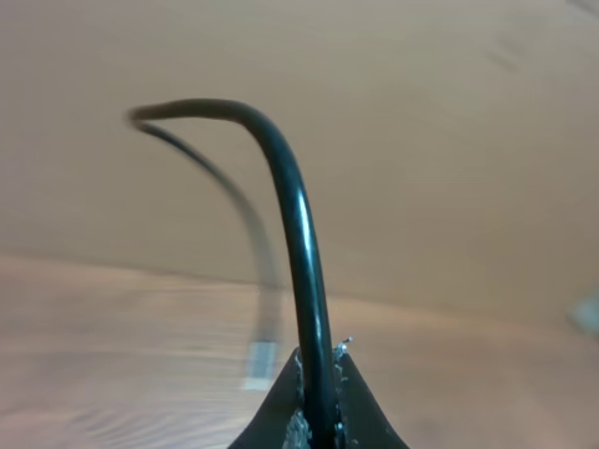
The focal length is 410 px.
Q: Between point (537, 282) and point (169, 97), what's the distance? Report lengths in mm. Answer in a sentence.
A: Taking depth into account, point (537, 282) and point (169, 97) are 851mm apart.
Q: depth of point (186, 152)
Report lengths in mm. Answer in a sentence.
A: Looking through the camera, point (186, 152) is about 602mm away.
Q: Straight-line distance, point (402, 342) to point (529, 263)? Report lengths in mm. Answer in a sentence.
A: The straight-line distance between point (402, 342) and point (529, 263) is 334mm.
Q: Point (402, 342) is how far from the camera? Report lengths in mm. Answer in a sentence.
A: The depth of point (402, 342) is 800mm.
